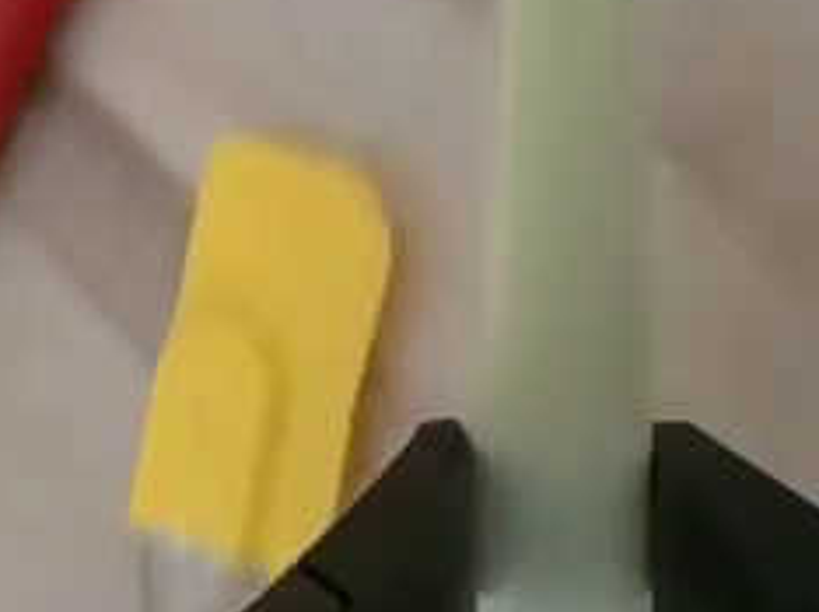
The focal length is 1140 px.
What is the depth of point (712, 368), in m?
0.148
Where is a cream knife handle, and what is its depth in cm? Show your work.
Location: (565, 379)
Edge pixels: (488, 361), (649, 361)
Apparent span = 649 - 488 = 161 px
Physical span ≈ 1.4 cm
Depth = focal length * physical span / apparent span = 1140 * 1.4 / 161 = 9.9 cm
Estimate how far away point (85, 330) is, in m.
0.183
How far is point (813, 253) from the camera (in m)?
0.142
